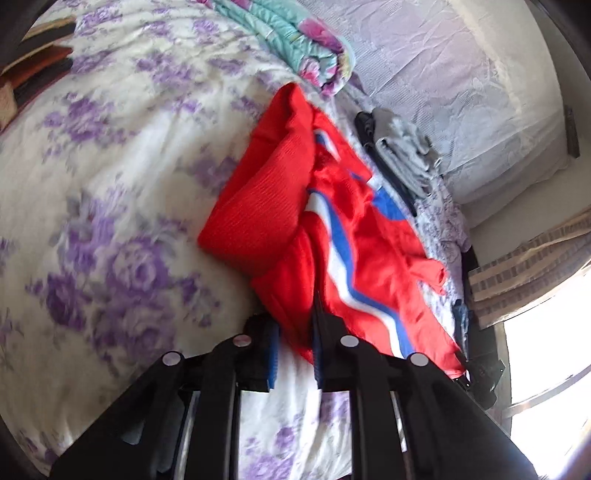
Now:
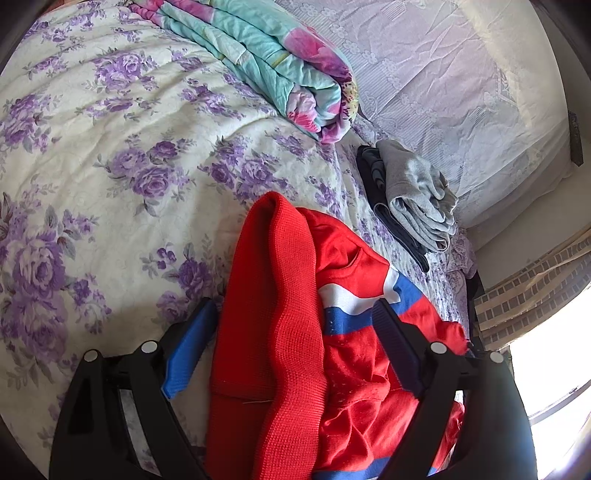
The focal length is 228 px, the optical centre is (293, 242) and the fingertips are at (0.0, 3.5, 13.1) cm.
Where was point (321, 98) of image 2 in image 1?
[323, 63]
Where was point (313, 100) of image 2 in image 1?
[316, 64]
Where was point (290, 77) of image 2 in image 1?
[302, 49]
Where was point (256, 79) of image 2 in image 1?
[279, 49]
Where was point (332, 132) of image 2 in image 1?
[330, 87]
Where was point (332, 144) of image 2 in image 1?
[330, 96]
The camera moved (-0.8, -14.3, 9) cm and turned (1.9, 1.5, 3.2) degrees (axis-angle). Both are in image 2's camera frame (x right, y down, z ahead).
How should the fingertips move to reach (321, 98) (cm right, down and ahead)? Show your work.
Same point in image 1: (323, 63)
Lens distortion: too large to triangulate
Depth by eye ≈ 25.5 cm
Right of the camera ≈ 3.7 cm
Down from the camera ≈ -19.1 cm
From the fingertips = (right, down, depth) - fingertips = (3.7, -19.1, 25.5) - (0.0, 3.5, 13.1) = (3.7, -22.6, 12.4) cm
Would the fingertips close on that exact spot? no
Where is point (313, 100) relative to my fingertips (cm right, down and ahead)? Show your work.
Same point in image 1: (316, 64)
Lens distortion: too large to triangulate
Depth by eye ≈ 25.5 cm
Right of the camera ≈ 2.5 cm
Down from the camera ≈ -18.5 cm
From the fingertips = (right, down, depth) - fingertips = (2.5, -18.5, 25.5) - (0.0, 3.5, 13.1) = (2.5, -22.0, 12.4) cm
Would the fingertips close on that exact spot? no
